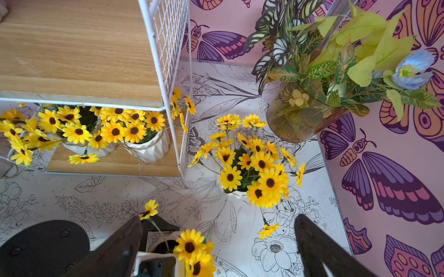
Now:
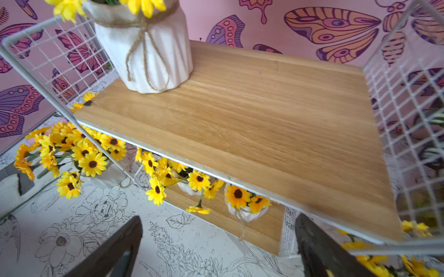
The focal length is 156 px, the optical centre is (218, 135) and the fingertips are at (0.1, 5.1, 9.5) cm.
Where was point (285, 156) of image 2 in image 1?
[94, 70]
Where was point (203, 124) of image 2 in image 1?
[15, 60]
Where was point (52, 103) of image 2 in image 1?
out of view
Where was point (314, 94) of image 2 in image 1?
[135, 22]
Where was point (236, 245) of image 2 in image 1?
[149, 183]
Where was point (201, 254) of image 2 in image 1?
[117, 201]
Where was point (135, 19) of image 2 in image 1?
out of view
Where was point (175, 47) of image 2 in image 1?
out of view
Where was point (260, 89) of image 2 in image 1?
[86, 23]
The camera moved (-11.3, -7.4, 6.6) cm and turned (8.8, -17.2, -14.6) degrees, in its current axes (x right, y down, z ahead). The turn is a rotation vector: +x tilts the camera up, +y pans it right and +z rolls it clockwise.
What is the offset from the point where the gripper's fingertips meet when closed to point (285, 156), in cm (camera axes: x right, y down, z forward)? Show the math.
In image 1: (94, 70)
Lens distortion: small
Corrected for the turn = (94, 70) rotated by (-8.8, 17.2, 14.6) degrees = (174, 86)
Parallax in x = 174 − 285 = -111 px
Pixels from centre = 174 − 218 = -44 px
Depth = (focal length × move right − pixels from centre × move ahead) / parallax = (156 × (-11.3) − (-44) × 6.6) / (-111) = (-1762.8 − (-290.4)) / (-111) = -1472.4 / (-111) = 13.3 cm
Right of the camera = (x − centre x) × depth / focal length = (285 − 218) × 13.3 / 156 = 5.7 cm
Down from the camera = (y − centre y) × depth / focal length = (156 − 135) × 13.3 / 156 = 1.8 cm
Offset = (right, down, depth) − fingertips = (5.7, 1.8, 13.3) − (0.1, 5.1, 9.5) = (5.6, -3.3, 3.8) cm
Between the fingers? no
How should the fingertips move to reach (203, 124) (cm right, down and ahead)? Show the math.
In image 1: (15, 60)
Lens distortion: small
Corrected for the turn = (15, 60) rotated by (-8.8, 17.2, 14.6) degrees = (129, 72)
Parallax in x = 129 − 203 = -74 px
Pixels from centre = 129 − 218 = -89 px
Depth = (focal length × move right − pixels from centre × move ahead) / parallax = (156 × (-11.3) − (-89) × 6.6) / (-74) = (-1762.8 − (-587.4)) / (-74) = -1175.4 / (-74) = 15.9 cm
Right of the camera = (x − centre x) × depth / focal length = (203 − 218) × 15.9 / 156 = -1.5 cm
Down from the camera = (y − centre y) × depth / focal length = (124 − 135) × 15.9 / 156 = -1.1 cm
Offset = (right, down, depth) − fingertips = (-1.5, -1.1, 15.9) − (0.1, 5.1, 9.5) = (-1.6, -6.2, 6.4) cm
Between the fingers? no
